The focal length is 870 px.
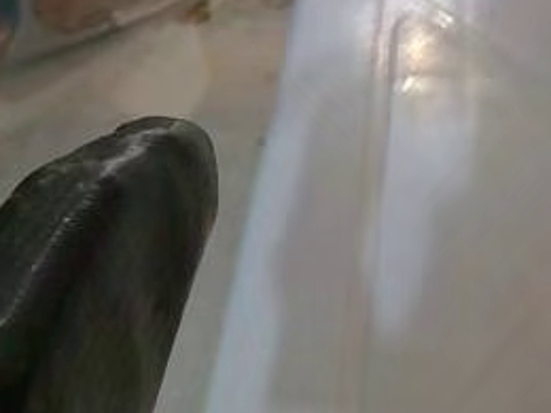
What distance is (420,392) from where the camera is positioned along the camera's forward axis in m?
0.18

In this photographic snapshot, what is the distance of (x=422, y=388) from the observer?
18.2 centimetres

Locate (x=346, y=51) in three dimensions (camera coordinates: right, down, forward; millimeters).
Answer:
(21, -45, 250)

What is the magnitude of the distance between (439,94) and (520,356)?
0.08 meters

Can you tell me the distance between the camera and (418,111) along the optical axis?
0.753 ft

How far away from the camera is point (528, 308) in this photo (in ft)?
0.61

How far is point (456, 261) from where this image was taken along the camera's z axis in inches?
7.81

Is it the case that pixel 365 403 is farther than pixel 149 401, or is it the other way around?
pixel 365 403

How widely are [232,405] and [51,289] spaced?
0.12m

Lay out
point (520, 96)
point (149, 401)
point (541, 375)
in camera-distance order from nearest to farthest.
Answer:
point (149, 401)
point (541, 375)
point (520, 96)

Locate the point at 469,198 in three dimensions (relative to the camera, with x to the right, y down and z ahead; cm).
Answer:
(4.8, -0.2, 20.8)

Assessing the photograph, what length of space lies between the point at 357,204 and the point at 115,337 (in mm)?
139

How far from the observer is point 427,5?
0.838ft

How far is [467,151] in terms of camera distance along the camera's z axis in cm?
21.7

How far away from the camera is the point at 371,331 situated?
0.633 feet

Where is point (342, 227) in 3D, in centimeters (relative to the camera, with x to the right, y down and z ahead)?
(1.7, 0.5, 21.2)

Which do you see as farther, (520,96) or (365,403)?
(520,96)

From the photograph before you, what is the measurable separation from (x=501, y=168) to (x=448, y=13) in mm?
63

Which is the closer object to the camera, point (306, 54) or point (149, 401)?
point (149, 401)

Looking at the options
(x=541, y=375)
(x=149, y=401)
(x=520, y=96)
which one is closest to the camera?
(x=149, y=401)

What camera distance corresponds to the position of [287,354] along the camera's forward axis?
19.5 centimetres

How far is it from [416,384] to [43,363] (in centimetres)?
12.7

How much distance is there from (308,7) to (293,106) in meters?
0.04
